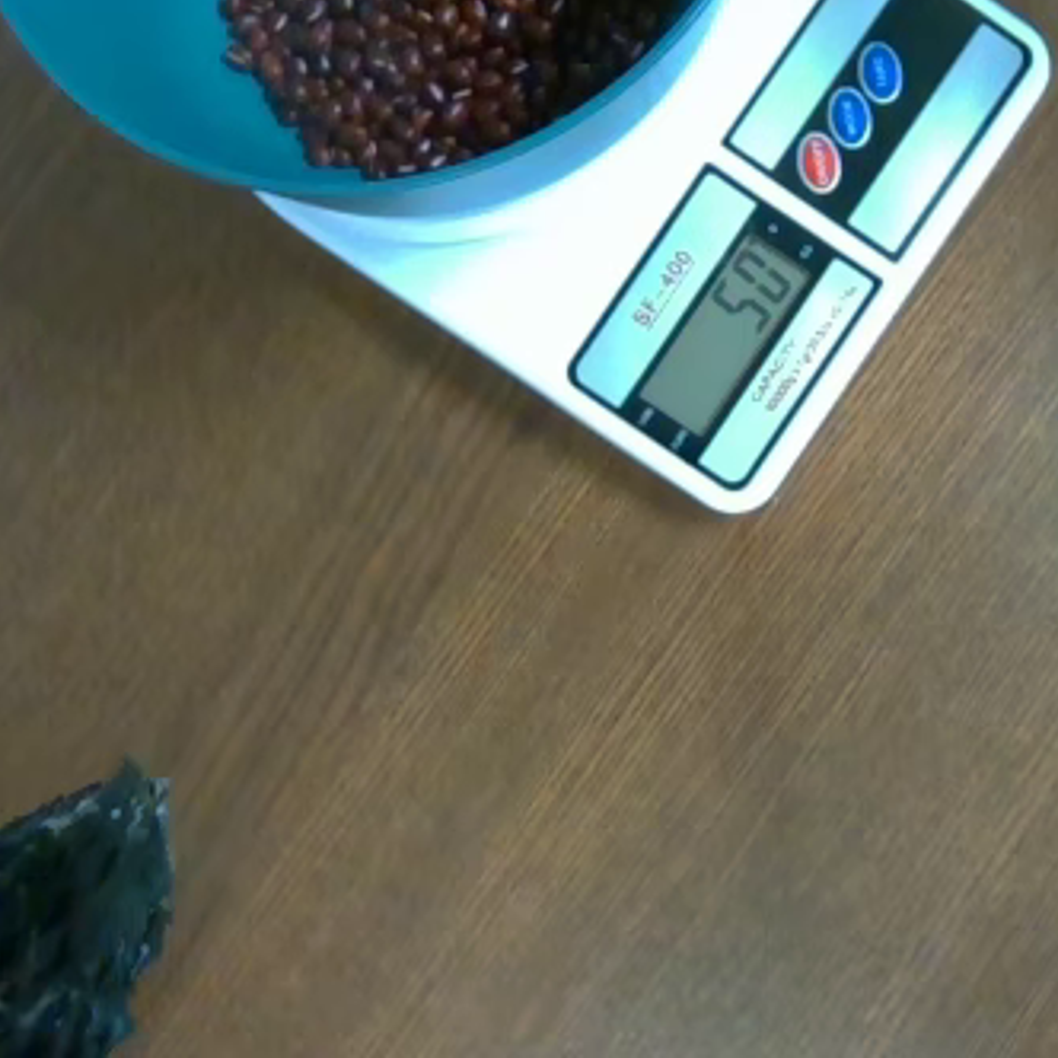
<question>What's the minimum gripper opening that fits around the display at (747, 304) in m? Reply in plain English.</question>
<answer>The display at (747, 304) measures 0.020 m across.</answer>
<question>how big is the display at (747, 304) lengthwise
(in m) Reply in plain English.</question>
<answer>The span of the display at (747, 304) along its longest direction is 0.052 m.</answer>
